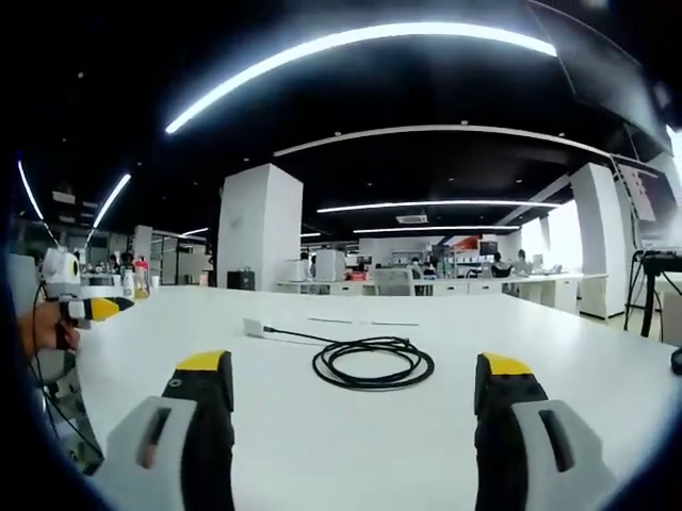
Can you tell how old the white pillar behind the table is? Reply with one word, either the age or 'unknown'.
Unknown
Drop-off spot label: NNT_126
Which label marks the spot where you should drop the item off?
The drop-off spot is labelled NNT_126.
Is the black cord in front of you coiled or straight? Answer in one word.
Coiled
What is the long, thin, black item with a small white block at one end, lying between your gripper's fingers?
It is a black cable with a white plug or connector at its end.
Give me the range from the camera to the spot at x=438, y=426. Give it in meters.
Approx. 0.142 m
